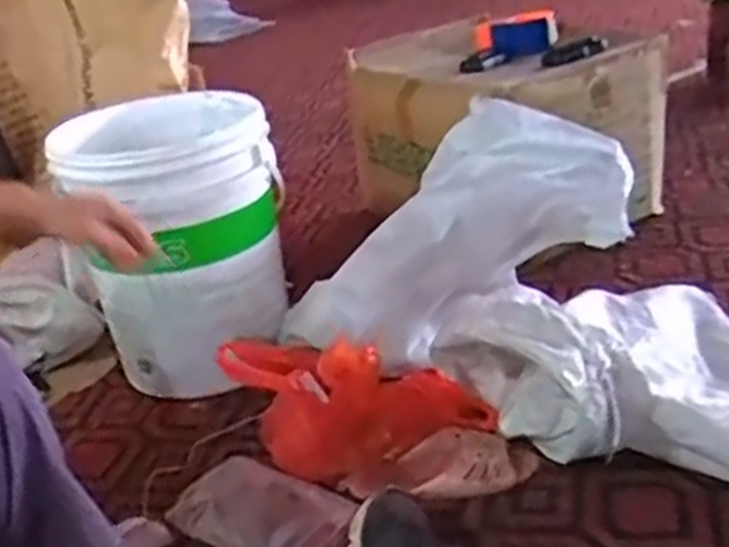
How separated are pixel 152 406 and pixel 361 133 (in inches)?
26.64

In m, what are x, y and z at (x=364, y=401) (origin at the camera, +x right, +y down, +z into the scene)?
(0.000, 0.147, 0.990)

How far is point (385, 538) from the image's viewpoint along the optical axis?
31.52 inches

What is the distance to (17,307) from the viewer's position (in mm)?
1228

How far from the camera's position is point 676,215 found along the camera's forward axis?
1.515 metres

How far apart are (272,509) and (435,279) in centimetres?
35.1

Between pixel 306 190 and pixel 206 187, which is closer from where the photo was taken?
pixel 206 187

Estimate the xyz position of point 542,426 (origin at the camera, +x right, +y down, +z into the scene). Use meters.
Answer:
(0.206, 0.177, 0.990)

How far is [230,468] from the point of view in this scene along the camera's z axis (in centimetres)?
100.8

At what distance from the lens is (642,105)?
138.2 cm

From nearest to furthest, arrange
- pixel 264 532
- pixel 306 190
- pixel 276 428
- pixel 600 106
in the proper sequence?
pixel 264 532, pixel 276 428, pixel 600 106, pixel 306 190

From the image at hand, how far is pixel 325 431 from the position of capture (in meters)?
1.008

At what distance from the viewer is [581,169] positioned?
120.7 centimetres

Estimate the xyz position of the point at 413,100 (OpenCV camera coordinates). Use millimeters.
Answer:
(83, -290, 1451)

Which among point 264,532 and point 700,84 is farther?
point 700,84

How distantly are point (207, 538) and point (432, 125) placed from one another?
0.772 metres

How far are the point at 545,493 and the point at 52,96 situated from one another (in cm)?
106.7

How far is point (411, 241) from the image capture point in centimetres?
112.4

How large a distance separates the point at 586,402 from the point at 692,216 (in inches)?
32.83

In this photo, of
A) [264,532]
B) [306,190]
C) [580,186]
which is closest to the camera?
[264,532]

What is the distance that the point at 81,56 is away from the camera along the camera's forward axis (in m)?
1.452

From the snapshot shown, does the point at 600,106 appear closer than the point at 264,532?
No

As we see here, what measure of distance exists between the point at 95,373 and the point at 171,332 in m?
0.202
